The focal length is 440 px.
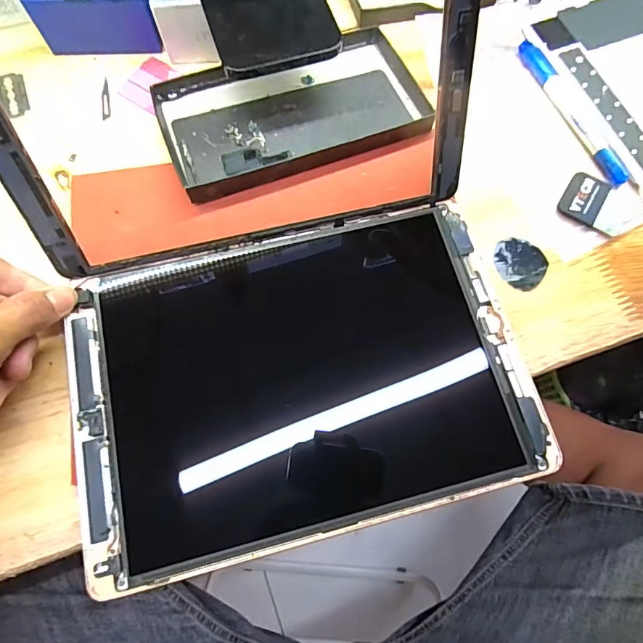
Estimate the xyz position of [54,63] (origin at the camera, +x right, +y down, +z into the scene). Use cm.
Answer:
(-19.7, -19.0, 32.4)

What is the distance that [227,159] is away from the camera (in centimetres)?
29.1

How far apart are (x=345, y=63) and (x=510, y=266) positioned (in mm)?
192

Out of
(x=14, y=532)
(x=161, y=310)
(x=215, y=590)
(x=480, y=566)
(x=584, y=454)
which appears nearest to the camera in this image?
(x=14, y=532)

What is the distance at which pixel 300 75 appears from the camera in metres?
0.322

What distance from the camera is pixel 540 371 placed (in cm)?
26.3

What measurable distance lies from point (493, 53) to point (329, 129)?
5.95 inches

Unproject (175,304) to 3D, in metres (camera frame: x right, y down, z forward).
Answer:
(-0.198, -0.023, 0.599)

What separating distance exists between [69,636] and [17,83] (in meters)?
0.411

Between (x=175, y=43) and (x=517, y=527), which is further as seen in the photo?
(x=517, y=527)

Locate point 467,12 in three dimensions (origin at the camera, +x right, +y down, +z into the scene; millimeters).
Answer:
(71, -150, 214)

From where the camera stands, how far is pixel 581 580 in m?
0.387

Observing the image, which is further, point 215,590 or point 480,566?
point 215,590

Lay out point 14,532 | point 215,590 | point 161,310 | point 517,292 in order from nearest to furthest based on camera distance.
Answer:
point 14,532
point 517,292
point 161,310
point 215,590

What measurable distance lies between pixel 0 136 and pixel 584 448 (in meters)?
0.570

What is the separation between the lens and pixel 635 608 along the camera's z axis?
0.362 m

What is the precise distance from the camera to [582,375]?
3.064 ft

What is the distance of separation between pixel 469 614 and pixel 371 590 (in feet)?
1.702

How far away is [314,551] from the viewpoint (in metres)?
0.873

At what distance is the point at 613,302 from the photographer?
280 mm

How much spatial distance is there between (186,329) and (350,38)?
426 mm

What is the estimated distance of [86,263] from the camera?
0.838ft
